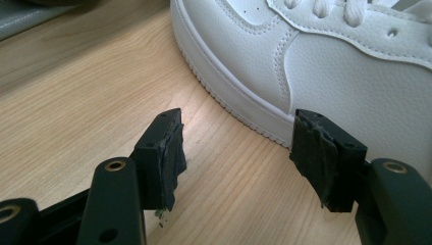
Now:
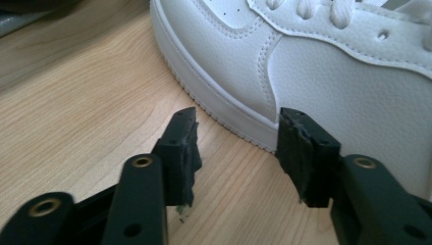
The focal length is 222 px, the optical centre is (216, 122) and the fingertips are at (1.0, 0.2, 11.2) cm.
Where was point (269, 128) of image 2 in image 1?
[281, 119]
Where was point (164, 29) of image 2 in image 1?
[185, 24]
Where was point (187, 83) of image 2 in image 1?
[205, 76]
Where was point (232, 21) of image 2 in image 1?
[252, 19]
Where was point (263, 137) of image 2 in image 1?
[275, 128]
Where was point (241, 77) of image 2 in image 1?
[259, 70]
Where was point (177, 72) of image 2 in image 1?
[195, 66]
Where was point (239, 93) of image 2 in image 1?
[256, 85]
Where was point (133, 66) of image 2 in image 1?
[152, 60]
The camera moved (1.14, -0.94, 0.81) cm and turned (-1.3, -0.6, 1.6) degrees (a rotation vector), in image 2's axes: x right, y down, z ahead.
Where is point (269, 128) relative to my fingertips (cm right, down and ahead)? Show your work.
Match in image 1: (281, 119)
Lens distortion: small
With the camera's turn undone = (281, 119) rotated by (1.3, 0.6, -1.6) degrees = (283, 112)
Parallax in y = 112 - 128 = -16 px
Pixels from centre = 112 - 122 = -10 px
Depth = (focal length × move down - pixels from centre × move ahead) / parallax = (222 × (-0.94) - (-10) × 0.81) / (-16) = (-208.68 - (-8.1)) / (-16) = -200.58 / (-16) = 12.5 cm
Right of the camera = (x - centre x) × depth / focal length = (269 - 216) × 12.5 / 222 = 3.0 cm
Down from the camera = (y - centre y) × depth / focal length = (128 - 122) × 12.5 / 222 = 0.3 cm
From the fingertips = (right, down, depth) - fingertips = (3.0, 0.3, 12.5) - (1.0, 0.2, 11.2) = (2.0, 0.1, 1.3) cm
If I closed now, would that point be between the fingertips? maybe
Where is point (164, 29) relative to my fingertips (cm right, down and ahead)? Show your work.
Match in image 1: (185, 24)
Lens distortion: small
With the camera's turn undone = (185, 24) rotated by (1.3, 0.6, -1.6) degrees = (184, 19)
Parallax in x = 184 - 164 = 20 px
Pixels from centre = 184 - 216 = -32 px
Depth = (focal length × move right - pixels from centre × move ahead) / parallax = (222 × 1.14 - (-32) × 0.81) / 20 = (253.08 - (-25.92)) / 20 = 279 / 20 = 13.9 cm
Right of the camera = (x - centre x) × depth / focal length = (164 - 216) × 13.9 / 222 = -3.3 cm
Down from the camera = (y - centre y) × depth / focal length = (29 - 122) × 13.9 / 222 = -5.8 cm
From the fingertips = (right, down, depth) - fingertips = (-3.3, -5.8, 13.9) - (1.0, 0.2, 11.2) = (-4.3, -6.0, 2.7) cm
If I closed now, would that point be between the fingertips? no
